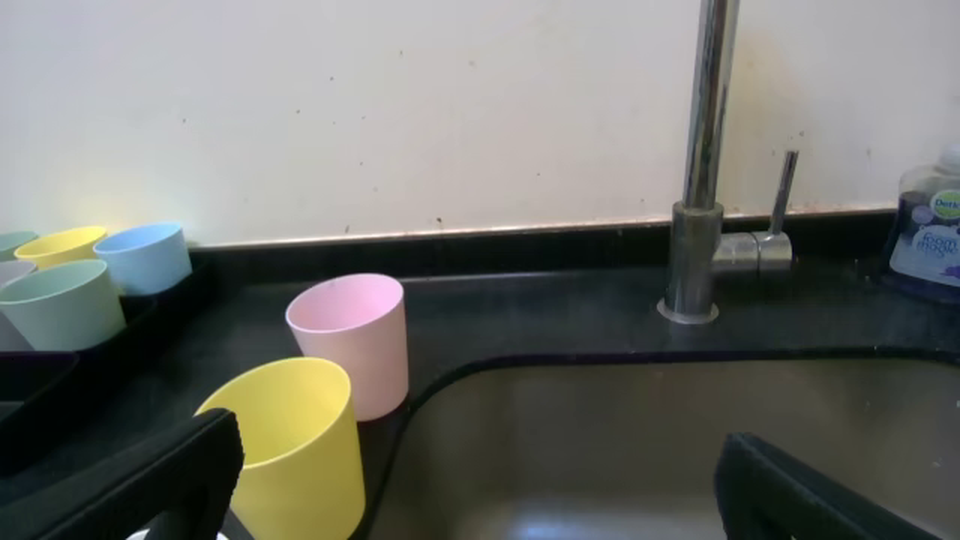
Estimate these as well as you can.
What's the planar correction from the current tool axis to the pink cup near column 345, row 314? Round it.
Left: 10 cm, down: 11 cm
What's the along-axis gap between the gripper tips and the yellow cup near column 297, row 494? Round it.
7 cm
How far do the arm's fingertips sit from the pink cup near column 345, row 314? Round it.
27 cm
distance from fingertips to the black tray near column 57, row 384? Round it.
39 cm
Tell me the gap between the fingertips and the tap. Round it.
33 cm
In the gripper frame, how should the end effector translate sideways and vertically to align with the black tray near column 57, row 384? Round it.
Left: 30 cm, down: 16 cm
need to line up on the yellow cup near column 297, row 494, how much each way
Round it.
Left: 8 cm, down: 11 cm
